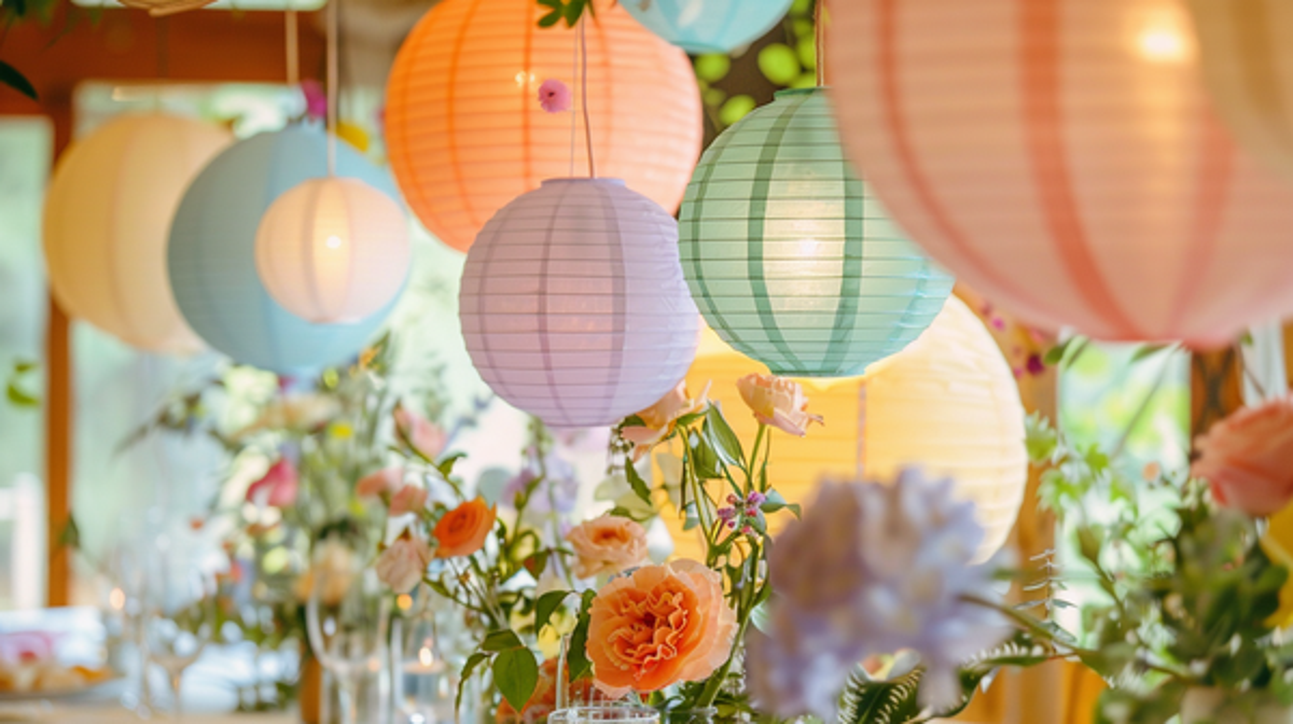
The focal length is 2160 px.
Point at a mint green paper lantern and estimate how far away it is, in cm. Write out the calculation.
Location: (800, 248)
Edge pixels: (727, 130), (873, 360)
Apparent size = sqrt((873 - 727)**2 + (360 - 130)**2) = 272 px
Real size ~ 24.6 cm
Depth = focal length * real size / apparent size = 2160 * 24.6 / 272 = 195.4 cm
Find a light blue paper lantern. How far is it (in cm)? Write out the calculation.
Location: (233, 253)
Edge pixels: (257, 136), (261, 367)
Apparent size = sqrt((261 - 257)**2 + (367 - 136)**2) = 231 px
Real size ~ 29.3 cm
Depth = focal length * real size / apparent size = 2160 * 29.3 / 231 = 274.0 cm
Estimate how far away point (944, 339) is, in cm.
231.0
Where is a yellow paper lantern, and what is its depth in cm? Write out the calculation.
Location: (895, 423)
Edge pixels: (692, 388), (1020, 419)
Apparent size = sqrt((1020 - 692)**2 + (419 - 388)**2) = 329 px
Real size ~ 34.8 cm
Depth = focal length * real size / apparent size = 2160 * 34.8 / 329 = 228.5 cm
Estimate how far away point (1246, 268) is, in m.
1.443
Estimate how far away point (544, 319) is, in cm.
201.9
